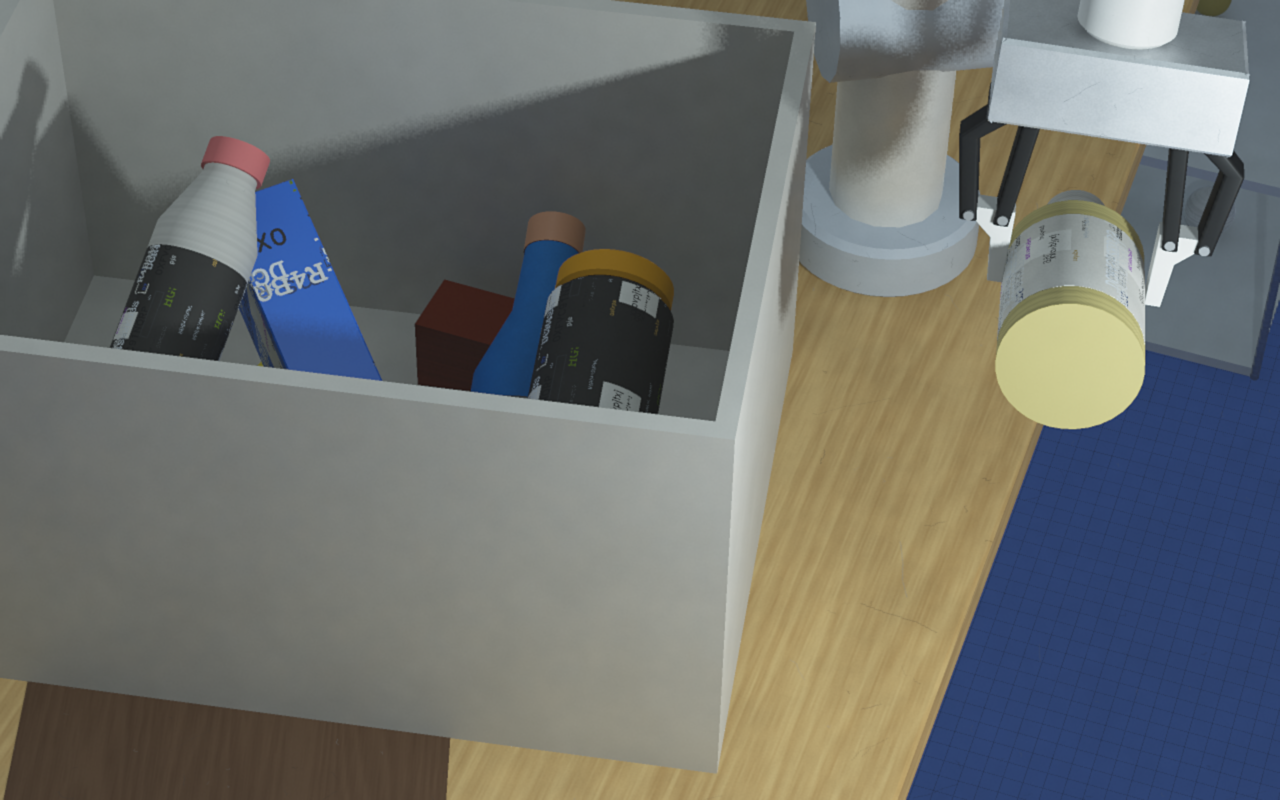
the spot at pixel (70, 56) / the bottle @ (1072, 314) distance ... 1.9 ft
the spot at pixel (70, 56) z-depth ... 5.0 ft
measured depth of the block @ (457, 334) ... 5.0 ft
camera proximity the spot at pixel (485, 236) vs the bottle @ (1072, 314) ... the bottle @ (1072, 314)
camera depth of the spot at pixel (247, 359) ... 5.2 ft
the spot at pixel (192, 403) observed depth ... 4.2 ft
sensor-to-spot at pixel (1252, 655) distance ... 8.6 ft
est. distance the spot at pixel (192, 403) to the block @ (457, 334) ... 0.9 ft
